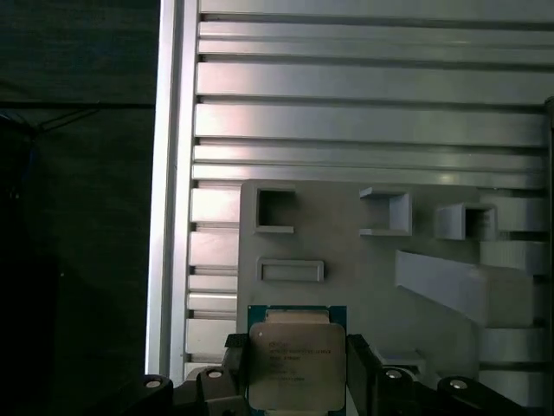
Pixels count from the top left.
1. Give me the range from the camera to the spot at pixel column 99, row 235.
Roughly 1.149 m from the viewpoint.
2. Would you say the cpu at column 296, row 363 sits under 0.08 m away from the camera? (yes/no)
No.
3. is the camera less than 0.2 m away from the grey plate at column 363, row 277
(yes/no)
No.
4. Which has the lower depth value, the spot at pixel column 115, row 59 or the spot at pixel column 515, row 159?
It's the spot at pixel column 515, row 159.
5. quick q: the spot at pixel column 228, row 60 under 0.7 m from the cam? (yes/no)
Yes.
